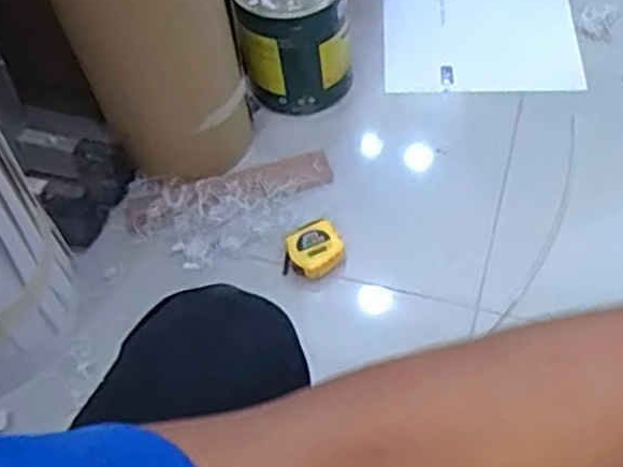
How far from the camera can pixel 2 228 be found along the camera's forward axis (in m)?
0.82

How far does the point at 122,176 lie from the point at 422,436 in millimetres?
856

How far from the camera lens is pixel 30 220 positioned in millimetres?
909

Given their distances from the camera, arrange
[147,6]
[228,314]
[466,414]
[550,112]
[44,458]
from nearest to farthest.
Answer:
[44,458], [466,414], [228,314], [147,6], [550,112]

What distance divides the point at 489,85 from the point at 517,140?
112 mm

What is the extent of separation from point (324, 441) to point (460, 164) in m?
0.86

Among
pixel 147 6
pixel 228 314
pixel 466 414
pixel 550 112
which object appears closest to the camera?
pixel 466 414

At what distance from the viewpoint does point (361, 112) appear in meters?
1.16

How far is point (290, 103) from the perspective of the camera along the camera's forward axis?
114.5cm

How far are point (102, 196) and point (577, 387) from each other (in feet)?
2.92

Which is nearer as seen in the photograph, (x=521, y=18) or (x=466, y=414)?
(x=466, y=414)

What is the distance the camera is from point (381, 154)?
112.5cm

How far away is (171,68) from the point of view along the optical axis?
112.2 centimetres

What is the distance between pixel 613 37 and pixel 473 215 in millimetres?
419

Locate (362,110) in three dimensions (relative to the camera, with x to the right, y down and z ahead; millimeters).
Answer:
(80, -188, 1159)

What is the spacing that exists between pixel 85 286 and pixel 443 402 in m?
0.80

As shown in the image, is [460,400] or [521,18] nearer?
[460,400]

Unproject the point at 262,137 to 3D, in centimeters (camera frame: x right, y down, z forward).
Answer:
(-7.0, -14.7, 118.6)

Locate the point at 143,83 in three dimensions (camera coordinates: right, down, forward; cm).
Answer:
(-24.4, -22.5, 117.7)

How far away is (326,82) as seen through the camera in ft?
3.69

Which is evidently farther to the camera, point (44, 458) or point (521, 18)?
point (521, 18)

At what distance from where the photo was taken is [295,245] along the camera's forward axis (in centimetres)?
102.1

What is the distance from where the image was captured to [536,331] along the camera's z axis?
0.33 meters
